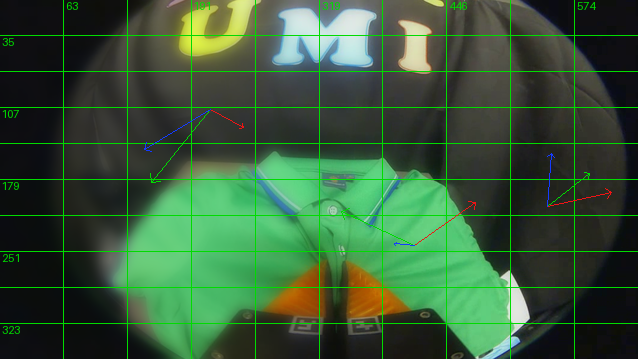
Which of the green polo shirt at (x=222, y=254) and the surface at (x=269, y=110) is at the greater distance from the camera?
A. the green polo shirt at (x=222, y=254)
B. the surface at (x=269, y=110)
B. the surface at (x=269, y=110)
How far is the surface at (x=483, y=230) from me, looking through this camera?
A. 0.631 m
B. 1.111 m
A. 0.631 m
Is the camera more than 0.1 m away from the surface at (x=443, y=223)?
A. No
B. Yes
B. Yes
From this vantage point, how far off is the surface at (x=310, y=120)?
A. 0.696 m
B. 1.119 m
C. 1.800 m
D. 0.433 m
A. 0.696 m
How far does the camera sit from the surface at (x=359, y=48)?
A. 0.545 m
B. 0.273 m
A. 0.545 m
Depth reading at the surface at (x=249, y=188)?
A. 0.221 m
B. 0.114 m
A. 0.221 m
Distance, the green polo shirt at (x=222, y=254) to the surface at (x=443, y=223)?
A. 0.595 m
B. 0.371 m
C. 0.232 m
C. 0.232 m
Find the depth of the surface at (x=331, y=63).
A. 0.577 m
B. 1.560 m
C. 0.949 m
A. 0.577 m
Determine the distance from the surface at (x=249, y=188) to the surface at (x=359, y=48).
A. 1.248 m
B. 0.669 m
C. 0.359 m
B. 0.669 m
